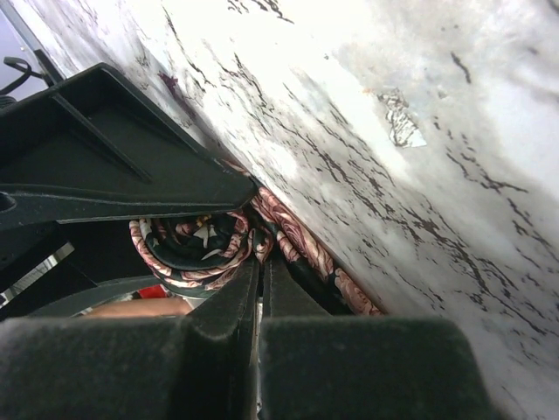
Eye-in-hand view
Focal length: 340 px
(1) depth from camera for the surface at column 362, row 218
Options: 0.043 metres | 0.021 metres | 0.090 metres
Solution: 0.090 metres
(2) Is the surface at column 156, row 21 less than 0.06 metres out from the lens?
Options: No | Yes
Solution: No
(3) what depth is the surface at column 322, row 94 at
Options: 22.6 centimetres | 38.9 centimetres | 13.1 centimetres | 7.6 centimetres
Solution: 7.6 centimetres
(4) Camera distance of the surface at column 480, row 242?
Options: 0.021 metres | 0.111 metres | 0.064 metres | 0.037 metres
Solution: 0.064 metres
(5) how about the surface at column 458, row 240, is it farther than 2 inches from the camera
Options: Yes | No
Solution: Yes
